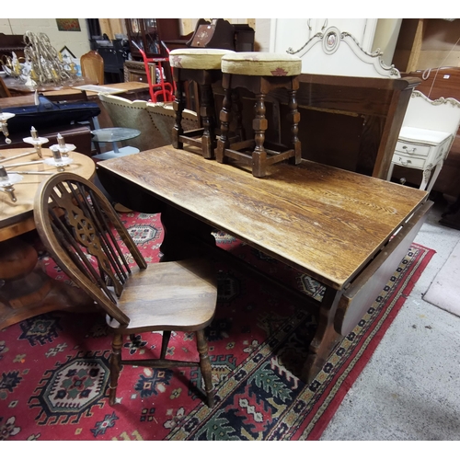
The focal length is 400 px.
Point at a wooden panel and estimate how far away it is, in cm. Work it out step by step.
Pixel: (376, 274)
Endpoints: (336, 330), (431, 201)
Apparent span = √((431 − 336)² + (330 − 201)²) = 160 px
Physical span ≈ 50.9 cm
Distance = focal length × physical span ÷ apparent span = 400 × 50.9 ÷ 160 = 127.2 cm
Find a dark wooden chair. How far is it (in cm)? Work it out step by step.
Pixel: (119, 283)
Endpoints: (40, 186), (212, 403)
Apparent span = √((212 − 40)² + (403 − 186)²) = 277 px
Physical span ≈ 90.0 cm
Distance = focal length × physical span ÷ apparent span = 400 × 90.0 ÷ 277 = 130.0 cm
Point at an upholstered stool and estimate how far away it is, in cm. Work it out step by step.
Pixel: (259, 85)
Endpoints: (258, 177), (261, 52)
Apparent span = √((261 − 258)² + (177 − 52)²) = 125 px
Physical span ≈ 43.5 cm
Distance = focal length × physical span ÷ apparent span = 400 × 43.5 ÷ 125 = 139.2 cm
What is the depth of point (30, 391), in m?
1.473
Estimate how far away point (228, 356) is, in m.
1.593
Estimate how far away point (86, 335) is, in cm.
169.8
